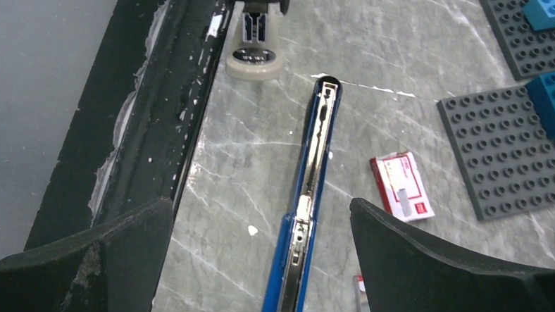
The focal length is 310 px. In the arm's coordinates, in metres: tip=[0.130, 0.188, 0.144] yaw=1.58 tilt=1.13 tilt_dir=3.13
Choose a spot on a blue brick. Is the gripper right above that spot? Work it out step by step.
Blue brick: at (546, 86)
Going straight down, the gripper lands at: (259, 226)
Offset right in the image ≈ 0.287 m
Offset up in the image ≈ 0.136 m
Image right, in the arm's axes = (cos(yaw), sin(yaw)) = (cos(1.58), sin(1.58)) = (-0.009, 1.000)
Image up, in the arm's axes = (-sin(yaw), cos(yaw)) = (-1.000, -0.009)
Move = offset right · image right + offset up · image up = 0.287 · (-0.009, 1.000) + 0.136 · (-1.000, -0.009) = (-0.139, 0.286) m
New position = tip + move = (0.130, 0.188) + (-0.139, 0.286) = (-0.009, 0.474) m
Length of the move = √((-0.139)² + 0.286²) = 0.318 m
Lined up (within 0.02 m)? 0.318 ≥ 0.02, so no
